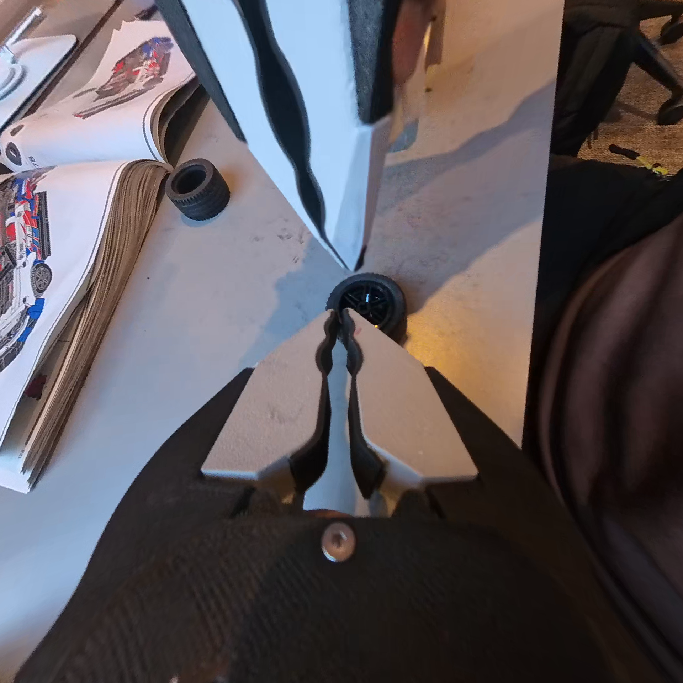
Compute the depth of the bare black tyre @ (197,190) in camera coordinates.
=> About 8.4 inches.
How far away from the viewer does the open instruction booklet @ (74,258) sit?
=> About 8.4 inches.
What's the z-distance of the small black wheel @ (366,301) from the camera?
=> About 6.1 inches.
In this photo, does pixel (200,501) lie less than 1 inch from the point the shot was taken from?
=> Nope.
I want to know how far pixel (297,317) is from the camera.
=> About 7.3 inches.
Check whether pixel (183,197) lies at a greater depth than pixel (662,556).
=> Yep.
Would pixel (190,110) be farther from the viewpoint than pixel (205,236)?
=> Yep.
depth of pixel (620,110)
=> About 37.9 inches.
